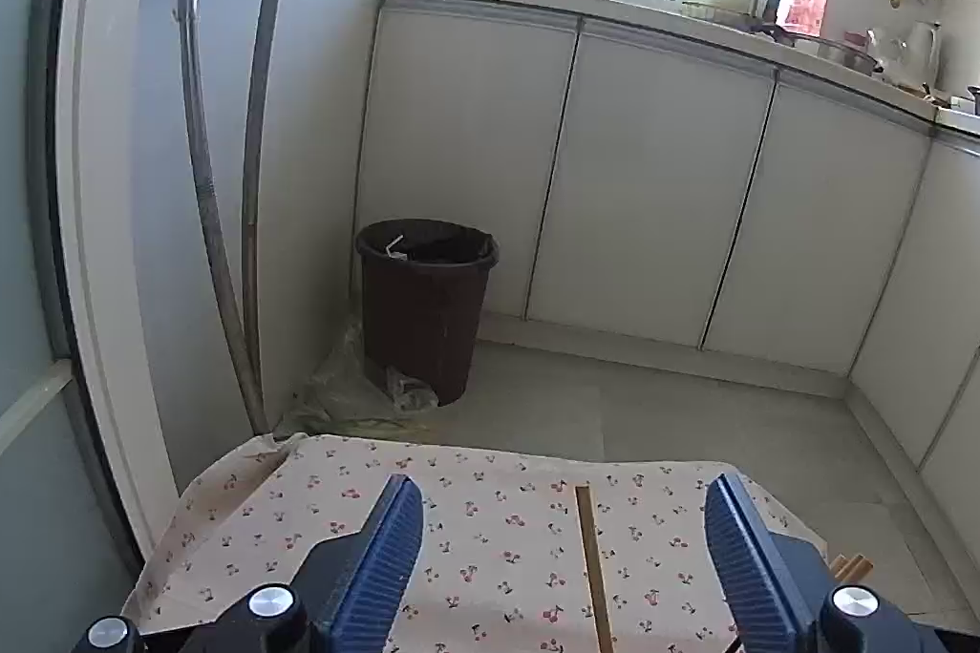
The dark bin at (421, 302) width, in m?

0.213 meters

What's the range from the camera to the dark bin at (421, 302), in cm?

95.7 centimeters

